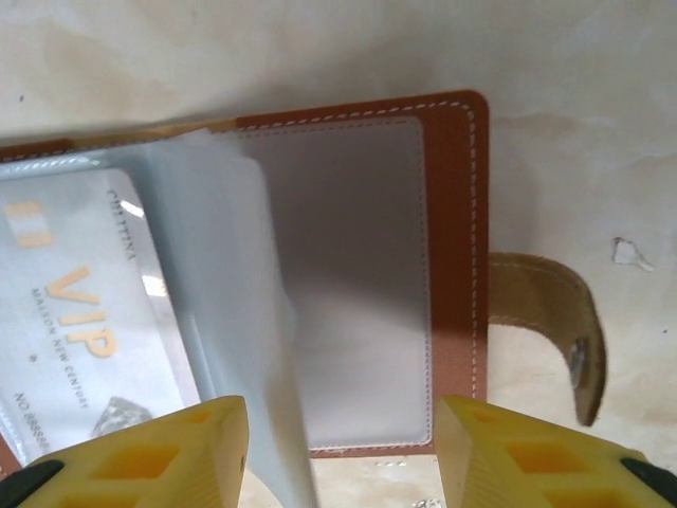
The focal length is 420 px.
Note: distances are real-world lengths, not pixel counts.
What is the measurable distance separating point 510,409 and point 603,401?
3.2 centimetres

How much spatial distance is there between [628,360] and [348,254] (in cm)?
10.0

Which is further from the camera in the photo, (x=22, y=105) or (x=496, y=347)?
(x=496, y=347)

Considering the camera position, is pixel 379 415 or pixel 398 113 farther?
pixel 379 415

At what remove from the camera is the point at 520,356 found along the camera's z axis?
5.18 inches

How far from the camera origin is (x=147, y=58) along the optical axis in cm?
9.8

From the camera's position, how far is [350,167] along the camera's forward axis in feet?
0.343

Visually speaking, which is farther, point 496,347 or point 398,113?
point 496,347

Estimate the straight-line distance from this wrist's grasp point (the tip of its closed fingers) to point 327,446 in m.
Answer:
0.056

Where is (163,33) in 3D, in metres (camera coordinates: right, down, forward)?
(-0.041, -0.053, 0.096)

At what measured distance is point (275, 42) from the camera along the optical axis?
9.8cm

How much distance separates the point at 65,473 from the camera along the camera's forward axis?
0.061 metres

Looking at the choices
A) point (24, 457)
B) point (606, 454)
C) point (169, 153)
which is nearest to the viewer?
point (606, 454)

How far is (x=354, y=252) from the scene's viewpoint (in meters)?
0.112

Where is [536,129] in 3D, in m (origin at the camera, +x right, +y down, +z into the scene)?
(0.051, -0.033, 0.106)

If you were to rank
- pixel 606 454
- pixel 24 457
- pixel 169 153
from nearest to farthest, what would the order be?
pixel 606 454
pixel 169 153
pixel 24 457

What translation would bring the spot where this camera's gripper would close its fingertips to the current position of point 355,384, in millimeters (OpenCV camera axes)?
(5, 4, 36)

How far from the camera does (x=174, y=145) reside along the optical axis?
0.320 feet

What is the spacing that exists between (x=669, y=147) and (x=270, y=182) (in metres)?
0.105

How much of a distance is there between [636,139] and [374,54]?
0.236 ft

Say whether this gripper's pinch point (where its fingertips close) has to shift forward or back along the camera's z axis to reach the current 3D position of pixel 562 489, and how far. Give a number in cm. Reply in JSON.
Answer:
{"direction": "back", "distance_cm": 3.6}

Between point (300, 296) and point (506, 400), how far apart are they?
0.258 ft

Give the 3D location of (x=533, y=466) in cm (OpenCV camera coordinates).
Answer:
(3.4, 3.6, 7.1)

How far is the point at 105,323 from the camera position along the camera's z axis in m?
0.109

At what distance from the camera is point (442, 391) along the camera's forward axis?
0.429 feet

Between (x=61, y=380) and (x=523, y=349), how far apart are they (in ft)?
0.449

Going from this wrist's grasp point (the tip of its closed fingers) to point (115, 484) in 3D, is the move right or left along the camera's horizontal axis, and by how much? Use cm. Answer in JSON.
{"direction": "left", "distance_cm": 3.2}
